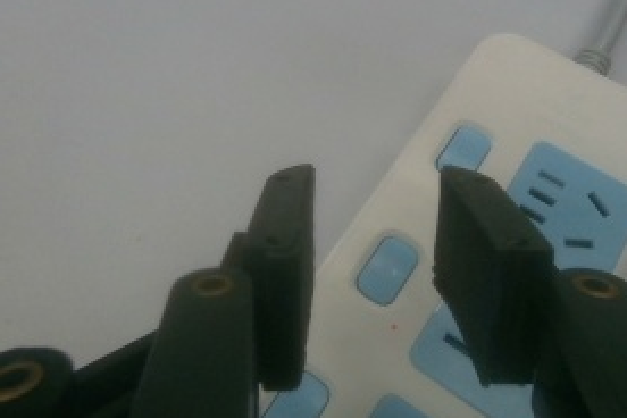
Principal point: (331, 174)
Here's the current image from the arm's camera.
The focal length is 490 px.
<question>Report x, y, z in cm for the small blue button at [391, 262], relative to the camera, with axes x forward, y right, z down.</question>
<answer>[13.3, 1.6, 2.4]</answer>
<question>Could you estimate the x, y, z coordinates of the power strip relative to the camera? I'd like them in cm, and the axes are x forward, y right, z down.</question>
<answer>[14.9, 6.1, -1.6]</answer>
